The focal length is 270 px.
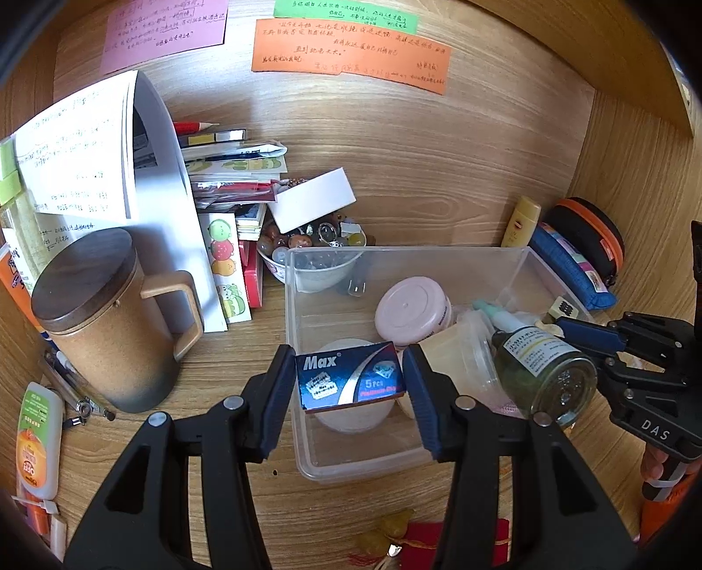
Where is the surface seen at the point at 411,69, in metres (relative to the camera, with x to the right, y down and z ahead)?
(0.064, -0.228, 0.214)

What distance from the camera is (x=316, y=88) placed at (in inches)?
8.45

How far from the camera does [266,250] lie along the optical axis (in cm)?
22.8

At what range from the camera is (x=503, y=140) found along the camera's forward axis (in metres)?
0.289

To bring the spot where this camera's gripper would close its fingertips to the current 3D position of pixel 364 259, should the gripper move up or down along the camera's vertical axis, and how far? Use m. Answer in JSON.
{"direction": "up", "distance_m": 0.055}

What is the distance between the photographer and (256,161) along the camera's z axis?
0.582 ft

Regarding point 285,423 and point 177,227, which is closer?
point 177,227

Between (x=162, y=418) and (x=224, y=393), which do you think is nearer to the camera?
(x=162, y=418)

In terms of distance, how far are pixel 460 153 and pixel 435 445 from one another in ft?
1.089

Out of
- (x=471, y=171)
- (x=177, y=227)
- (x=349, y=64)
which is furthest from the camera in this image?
(x=471, y=171)

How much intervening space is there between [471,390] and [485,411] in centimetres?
6.6

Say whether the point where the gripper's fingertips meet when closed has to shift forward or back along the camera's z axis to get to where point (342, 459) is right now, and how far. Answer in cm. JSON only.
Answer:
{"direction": "forward", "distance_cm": 2.3}

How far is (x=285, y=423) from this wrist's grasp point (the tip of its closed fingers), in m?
0.089

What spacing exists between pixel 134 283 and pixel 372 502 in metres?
0.200

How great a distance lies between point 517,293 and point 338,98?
29.1cm

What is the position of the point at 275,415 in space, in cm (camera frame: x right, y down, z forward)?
(-2.5, 4.3, 7.9)

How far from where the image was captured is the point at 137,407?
0.459 ft

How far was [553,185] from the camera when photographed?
0.353m

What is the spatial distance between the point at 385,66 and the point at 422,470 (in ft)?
1.177

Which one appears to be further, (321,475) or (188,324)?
(188,324)

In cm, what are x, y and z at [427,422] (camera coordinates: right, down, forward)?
(2.4, 4.4, 7.6)

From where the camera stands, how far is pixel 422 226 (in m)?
0.353

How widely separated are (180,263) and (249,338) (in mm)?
90

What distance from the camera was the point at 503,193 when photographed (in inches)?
13.69

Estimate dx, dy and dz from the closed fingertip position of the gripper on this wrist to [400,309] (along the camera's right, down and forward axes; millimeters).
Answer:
(39, -15, 79)

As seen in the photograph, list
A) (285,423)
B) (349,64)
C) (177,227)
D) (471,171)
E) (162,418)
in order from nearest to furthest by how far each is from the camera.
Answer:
(162,418) → (177,227) → (285,423) → (349,64) → (471,171)

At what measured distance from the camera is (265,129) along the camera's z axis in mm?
230
